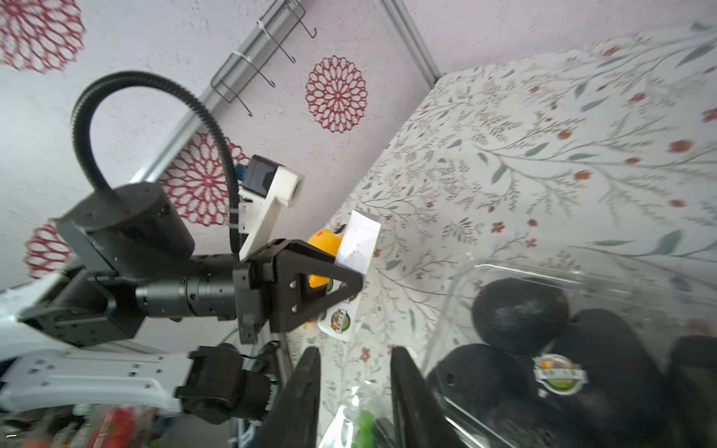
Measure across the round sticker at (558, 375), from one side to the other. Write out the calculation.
Real span: about 2.2 cm
Opposite edges: (552, 392), (565, 357)
Span in the image = sqrt((565 - 552)^2 + (392 - 357)^2) = 37 px
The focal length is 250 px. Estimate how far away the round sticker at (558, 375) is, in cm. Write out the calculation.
Distance = focal length * real span / span in the image = 250 * 2.2 / 37 = 14.9 cm
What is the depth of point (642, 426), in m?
0.14
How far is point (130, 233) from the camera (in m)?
0.17
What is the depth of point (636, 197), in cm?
25.2
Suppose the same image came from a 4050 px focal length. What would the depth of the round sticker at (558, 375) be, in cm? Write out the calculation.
Distance = focal length * real span / span in the image = 4050 * 2.2 / 37 = 240.8 cm
